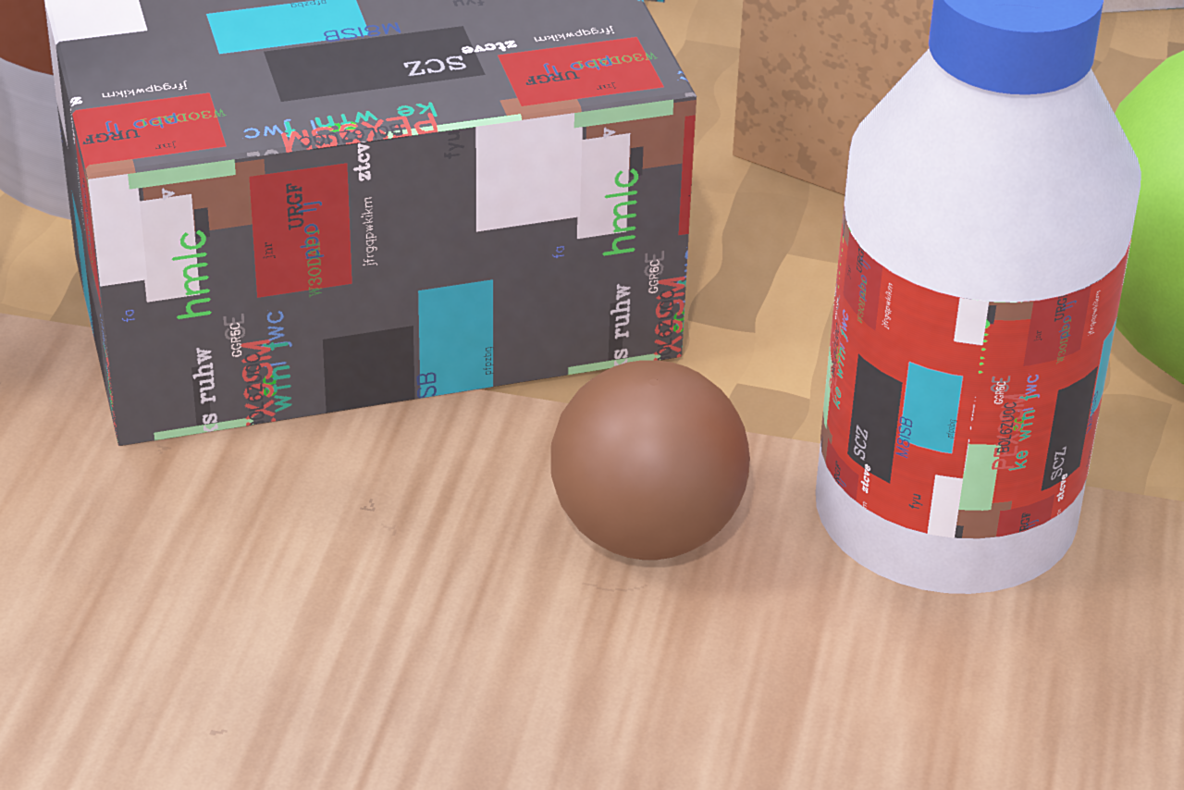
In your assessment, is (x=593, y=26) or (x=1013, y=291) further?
(x=593, y=26)

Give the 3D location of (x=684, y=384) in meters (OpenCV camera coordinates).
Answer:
(0.018, -0.002, 0.535)

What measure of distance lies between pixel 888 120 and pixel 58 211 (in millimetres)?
224

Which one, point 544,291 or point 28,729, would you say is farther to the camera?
point 544,291

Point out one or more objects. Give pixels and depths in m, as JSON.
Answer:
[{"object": "bottle", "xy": [976, 301], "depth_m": 0.501}]

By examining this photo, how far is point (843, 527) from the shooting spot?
0.553 m

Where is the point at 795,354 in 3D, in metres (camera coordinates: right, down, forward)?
(0.045, -0.009, 0.608)

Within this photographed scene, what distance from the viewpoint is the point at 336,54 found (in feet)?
1.860

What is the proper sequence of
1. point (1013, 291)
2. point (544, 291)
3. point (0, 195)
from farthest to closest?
1. point (0, 195)
2. point (544, 291)
3. point (1013, 291)

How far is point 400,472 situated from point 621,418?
64mm

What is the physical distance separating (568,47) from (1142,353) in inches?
5.48

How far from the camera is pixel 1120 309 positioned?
1.899 ft

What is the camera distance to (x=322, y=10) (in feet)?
1.902

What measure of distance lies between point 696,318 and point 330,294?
93 millimetres

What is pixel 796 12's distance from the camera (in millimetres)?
632

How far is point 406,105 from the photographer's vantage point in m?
0.553

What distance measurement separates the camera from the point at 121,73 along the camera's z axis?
1.835 ft

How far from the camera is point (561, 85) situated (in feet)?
1.837
